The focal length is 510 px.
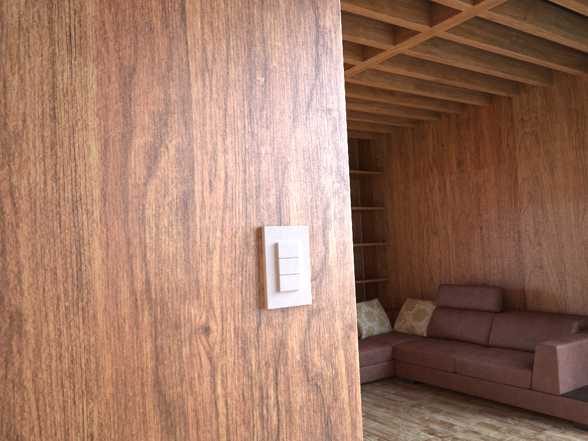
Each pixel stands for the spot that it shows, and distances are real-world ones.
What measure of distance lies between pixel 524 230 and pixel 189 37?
3.93m

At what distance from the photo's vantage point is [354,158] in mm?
5819

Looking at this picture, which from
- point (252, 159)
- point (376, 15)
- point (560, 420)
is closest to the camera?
point (252, 159)

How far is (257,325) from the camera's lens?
0.76 m

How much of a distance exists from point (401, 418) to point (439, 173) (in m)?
2.41

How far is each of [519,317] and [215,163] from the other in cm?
367

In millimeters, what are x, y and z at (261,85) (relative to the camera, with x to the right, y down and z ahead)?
(-63, -214, 790)

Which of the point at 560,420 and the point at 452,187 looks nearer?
the point at 560,420

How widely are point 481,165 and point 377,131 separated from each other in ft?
3.86

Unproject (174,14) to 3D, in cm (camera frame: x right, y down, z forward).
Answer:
(-18, -30, 72)

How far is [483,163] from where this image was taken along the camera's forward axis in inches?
175

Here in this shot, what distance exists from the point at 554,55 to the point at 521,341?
2026 millimetres

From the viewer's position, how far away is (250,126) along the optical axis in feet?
2.54

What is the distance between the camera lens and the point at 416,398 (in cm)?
373

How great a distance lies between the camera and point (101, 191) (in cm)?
65

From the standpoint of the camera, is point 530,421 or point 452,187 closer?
point 530,421

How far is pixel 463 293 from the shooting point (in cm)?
435

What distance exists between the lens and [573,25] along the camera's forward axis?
3046 millimetres

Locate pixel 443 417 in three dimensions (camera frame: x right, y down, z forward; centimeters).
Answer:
(91, 126, 330)

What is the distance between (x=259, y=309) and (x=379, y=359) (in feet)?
11.8

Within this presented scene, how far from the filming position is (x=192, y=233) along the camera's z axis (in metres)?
0.71

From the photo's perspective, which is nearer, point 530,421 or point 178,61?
point 178,61

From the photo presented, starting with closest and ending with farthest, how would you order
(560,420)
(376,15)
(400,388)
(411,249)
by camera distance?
(376,15)
(560,420)
(400,388)
(411,249)
